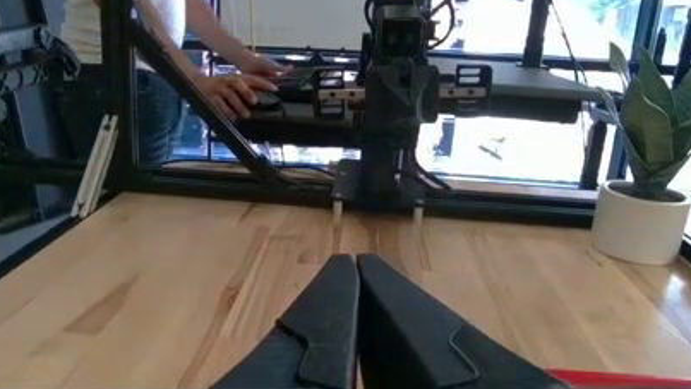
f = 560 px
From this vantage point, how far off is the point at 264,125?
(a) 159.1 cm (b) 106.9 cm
b
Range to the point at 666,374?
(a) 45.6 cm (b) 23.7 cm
a
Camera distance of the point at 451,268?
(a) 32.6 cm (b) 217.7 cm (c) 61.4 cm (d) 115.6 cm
c
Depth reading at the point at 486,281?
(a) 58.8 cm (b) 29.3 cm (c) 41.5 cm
a
